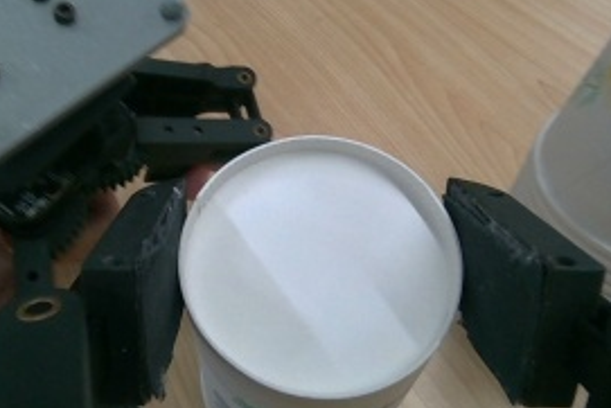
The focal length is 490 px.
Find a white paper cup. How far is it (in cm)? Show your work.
Position in the image: (321, 260)
Edges: (186, 297), (458, 297)
Size in the image = 458 - 186 = 272 px
Real size ≈ 4.8 cm
Distance = focal length × real size / size in the image = 490 × 4.8 / 272 = 8.6 cm
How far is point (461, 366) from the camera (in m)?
0.22
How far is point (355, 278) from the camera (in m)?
0.09
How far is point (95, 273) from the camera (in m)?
0.07
